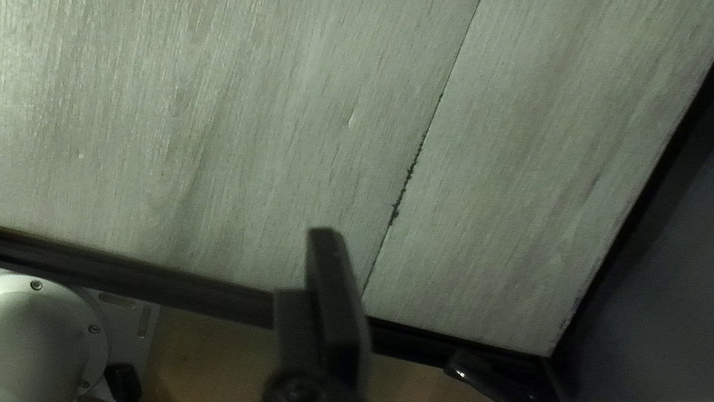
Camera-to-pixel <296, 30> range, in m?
0.455 m
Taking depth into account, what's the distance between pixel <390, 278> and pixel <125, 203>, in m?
0.205 m
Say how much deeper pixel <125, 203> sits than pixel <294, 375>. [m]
0.380 m
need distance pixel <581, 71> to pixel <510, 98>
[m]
0.046 m
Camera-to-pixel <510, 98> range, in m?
0.490 m
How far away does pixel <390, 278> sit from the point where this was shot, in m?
0.538 m
